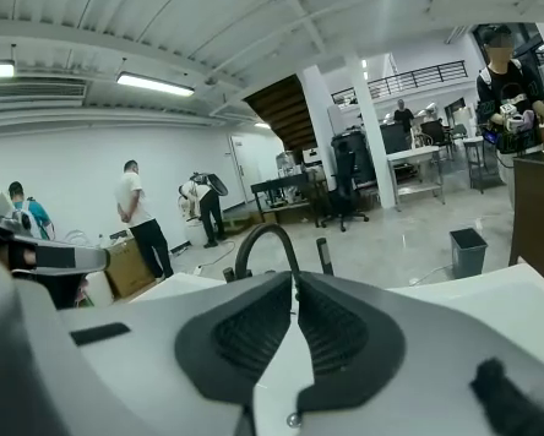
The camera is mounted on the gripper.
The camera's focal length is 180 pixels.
I want to know how far the point at x=268, y=94 is from the point at x=181, y=42. Measure in meters. Digits only. -> 2.2
does the point at x=308, y=132 sit closer to the lens than the point at x=396, y=233 does
Return a boolean. -> false
From the camera, how far is the point at x=181, y=42, in meters? Digits only. -> 1.6
Camera-to-point at x=126, y=230 range, in meters? Digits only. -> 2.7
Between the point at x=299, y=104 and the point at x=445, y=298, what's closest to the camera? -> point at x=445, y=298
